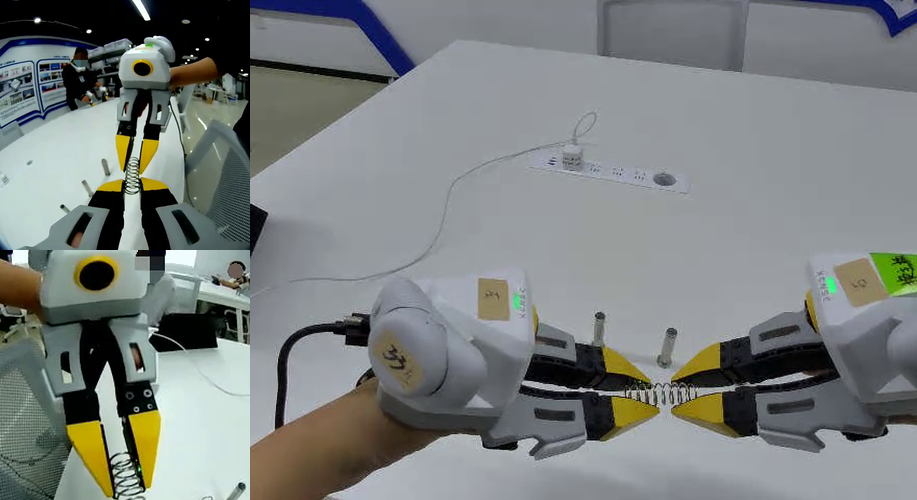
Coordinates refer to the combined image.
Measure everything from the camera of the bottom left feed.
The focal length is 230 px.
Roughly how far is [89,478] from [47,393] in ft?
0.460

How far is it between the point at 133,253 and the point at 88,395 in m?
0.097

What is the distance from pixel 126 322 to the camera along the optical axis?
174 mm

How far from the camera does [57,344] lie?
0.531 ft

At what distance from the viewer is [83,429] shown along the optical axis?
14.0cm

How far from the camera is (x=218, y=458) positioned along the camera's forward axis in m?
0.311

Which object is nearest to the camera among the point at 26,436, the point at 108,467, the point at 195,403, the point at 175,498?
the point at 108,467

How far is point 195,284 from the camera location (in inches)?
54.01

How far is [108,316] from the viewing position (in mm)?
171

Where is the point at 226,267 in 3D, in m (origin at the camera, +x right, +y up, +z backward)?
(1.952, 2.215, -3.857)

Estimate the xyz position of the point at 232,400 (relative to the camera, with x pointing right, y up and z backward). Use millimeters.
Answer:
(229, -49, -447)

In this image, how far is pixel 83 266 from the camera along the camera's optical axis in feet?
0.419

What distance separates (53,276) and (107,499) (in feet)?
0.809

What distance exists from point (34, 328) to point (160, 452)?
317.8cm

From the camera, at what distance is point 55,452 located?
1.087 ft

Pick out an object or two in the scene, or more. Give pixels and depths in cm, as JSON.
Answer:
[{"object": "pin", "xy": [231, 499], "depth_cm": 21.5}]

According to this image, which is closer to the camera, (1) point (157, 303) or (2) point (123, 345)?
(2) point (123, 345)

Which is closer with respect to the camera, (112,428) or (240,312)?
(112,428)
